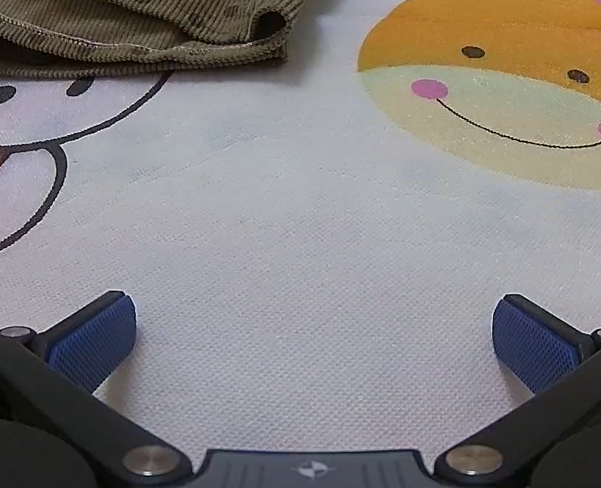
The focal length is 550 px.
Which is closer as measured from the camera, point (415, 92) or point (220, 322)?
point (220, 322)

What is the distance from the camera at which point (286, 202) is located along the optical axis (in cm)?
19.1

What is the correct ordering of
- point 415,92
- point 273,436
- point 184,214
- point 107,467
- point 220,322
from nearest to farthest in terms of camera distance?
point 107,467 → point 273,436 → point 220,322 → point 184,214 → point 415,92

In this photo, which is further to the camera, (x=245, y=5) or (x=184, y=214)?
(x=245, y=5)

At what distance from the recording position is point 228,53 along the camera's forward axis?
0.248m

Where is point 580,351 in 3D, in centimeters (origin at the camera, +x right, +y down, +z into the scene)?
(5.1, 2.1, 9.1)

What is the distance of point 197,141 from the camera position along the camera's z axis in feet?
0.714

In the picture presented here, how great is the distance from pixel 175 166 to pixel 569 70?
0.697ft

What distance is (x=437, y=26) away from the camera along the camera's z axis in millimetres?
296

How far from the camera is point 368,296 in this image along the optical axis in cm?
16.2

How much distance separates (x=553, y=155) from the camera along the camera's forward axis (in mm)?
209

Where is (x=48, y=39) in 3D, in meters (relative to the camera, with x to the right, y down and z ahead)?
(-0.132, -0.102, 0.249)

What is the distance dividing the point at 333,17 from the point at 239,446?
25.5 cm

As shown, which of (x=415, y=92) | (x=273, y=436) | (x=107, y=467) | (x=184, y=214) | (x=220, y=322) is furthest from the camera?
(x=415, y=92)

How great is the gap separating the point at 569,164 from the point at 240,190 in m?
0.133

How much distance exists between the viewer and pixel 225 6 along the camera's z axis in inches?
10.48

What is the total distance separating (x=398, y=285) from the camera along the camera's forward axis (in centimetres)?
16.4

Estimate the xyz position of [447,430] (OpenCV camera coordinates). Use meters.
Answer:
(0.036, 0.048, 0.131)

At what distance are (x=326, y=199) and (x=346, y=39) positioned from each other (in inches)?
5.20

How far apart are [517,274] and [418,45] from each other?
162 mm

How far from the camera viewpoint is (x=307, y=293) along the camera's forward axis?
163 millimetres

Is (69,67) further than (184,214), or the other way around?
(69,67)

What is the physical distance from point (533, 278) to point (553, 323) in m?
0.061
